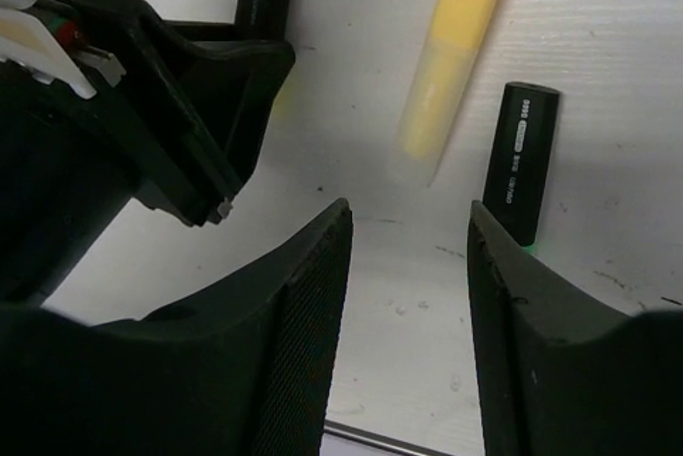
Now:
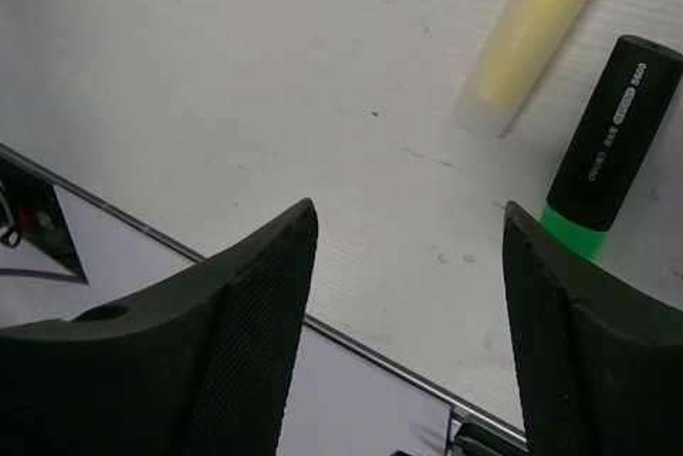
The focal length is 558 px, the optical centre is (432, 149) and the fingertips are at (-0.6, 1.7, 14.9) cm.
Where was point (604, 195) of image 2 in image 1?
[522, 214]
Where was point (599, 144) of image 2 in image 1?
[509, 171]
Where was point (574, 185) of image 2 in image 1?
[496, 210]
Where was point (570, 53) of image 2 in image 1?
[471, 104]
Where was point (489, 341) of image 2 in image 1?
[456, 383]
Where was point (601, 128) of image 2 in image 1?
[507, 158]
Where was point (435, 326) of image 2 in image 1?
[404, 382]
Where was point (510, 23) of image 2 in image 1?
[420, 87]
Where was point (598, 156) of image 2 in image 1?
[510, 182]
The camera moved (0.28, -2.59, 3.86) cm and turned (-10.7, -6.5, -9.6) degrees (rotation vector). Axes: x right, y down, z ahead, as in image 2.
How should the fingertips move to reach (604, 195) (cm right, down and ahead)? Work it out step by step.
Same point in image 1: (522, 214)
Lens distortion: small
Without the rotation = (522, 214) rotated by (10.7, 6.5, 9.6) degrees = (584, 130)
Disparity in y = 130 - 195 = -65 px
Pixels from centre = 130 - 149 = -19 px
Depth = (focal length · move down - pixels from centre · move ahead) / disparity = (558 · (-2.59) - (-19) · 3.86) / (-65) = (-1445.22 - (-73.34)) / (-65) = -1371.88 / (-65) = 21.1 cm
Right of the camera = (x - centre x) · depth / focal length = (604 - 432) · 21.1 / 558 = 6.5 cm
Down from the camera = (y - centre y) · depth / focal length = (195 - 149) · 21.1 / 558 = 1.7 cm
Offset = (right, down, depth) - fingertips = (6.5, 1.7, 21.1) - (-0.6, 1.7, 14.9) = (7.1, 0.0, 6.2) cm
Between the fingers? no
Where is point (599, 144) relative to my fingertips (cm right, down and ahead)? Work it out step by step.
Same point in image 1: (509, 171)
Lens distortion: small
Without the rotation = (509, 171) rotated by (10.7, 6.5, 9.6) degrees = (580, 84)
Disparity in y = 84 - 144 = -60 px
Pixels from centre = 84 - 149 = -65 px
Depth = (focal length · move down - pixels from centre · move ahead) / disparity = (558 · (-2.59) - (-65) · 3.86) / (-60) = (-1445.22 - (-250.9)) / (-60) = -1194.32 / (-60) = 19.9 cm
Right of the camera = (x - centre x) · depth / focal length = (599 - 432) · 19.9 / 558 = 6.0 cm
Down from the camera = (y - centre y) · depth / focal length = (144 - 149) · 19.9 / 558 = -0.2 cm
Offset = (right, down, depth) - fingertips = (6.0, -0.2, 19.9) - (-0.6, 1.7, 14.9) = (6.6, -1.9, 5.0) cm
Between the fingers? no
